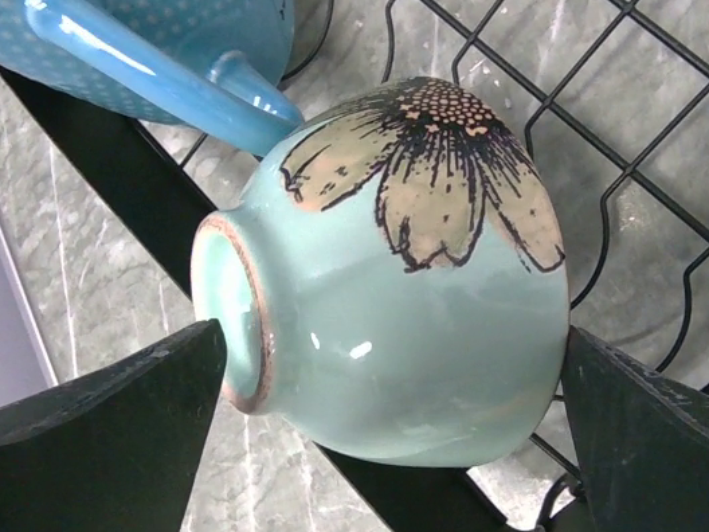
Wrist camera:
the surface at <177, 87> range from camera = 172 millimetres
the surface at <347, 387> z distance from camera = 124 millimetres
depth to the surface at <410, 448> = 130 millimetres
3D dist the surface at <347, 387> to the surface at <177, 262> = 113 millimetres
